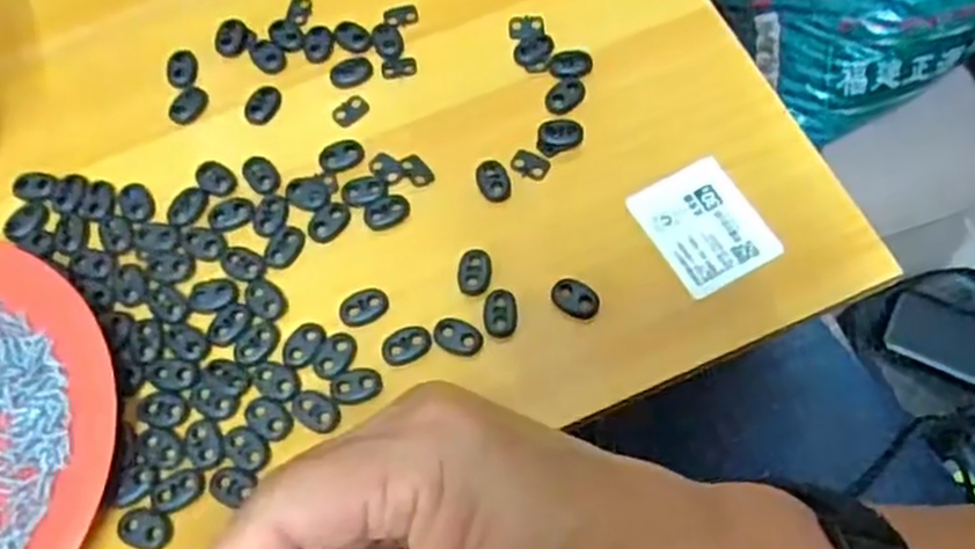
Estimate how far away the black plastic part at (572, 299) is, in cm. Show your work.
Edge pixels: (551, 299), (599, 299)
Physical size: about 2.1 cm
Size in pixels = 599 - 551 = 48 px
Focal length: about 870 px
Depth = focal length * physical size / size in pixels = 870 * 2.1 / 48 = 38.1 cm
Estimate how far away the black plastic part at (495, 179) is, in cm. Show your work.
Edge pixels: (493, 160), (493, 202)
Physical size: about 2.0 cm
Size in pixels = 202 - 160 = 42 px
Depth = focal length * physical size / size in pixels = 870 * 2.0 / 42 = 41.4 cm
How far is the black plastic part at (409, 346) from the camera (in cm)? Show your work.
Edge pixels: (382, 346), (431, 346)
Physical size: about 2.1 cm
Size in pixels = 431 - 382 = 49 px
Depth = focal length * physical size / size in pixels = 870 * 2.1 / 49 = 37.3 cm
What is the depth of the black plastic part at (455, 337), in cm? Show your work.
Edge pixels: (433, 337), (482, 337)
Physical size: about 2.2 cm
Size in pixels = 482 - 433 = 49 px
Depth = focal length * physical size / size in pixels = 870 * 2.2 / 49 = 39.1 cm
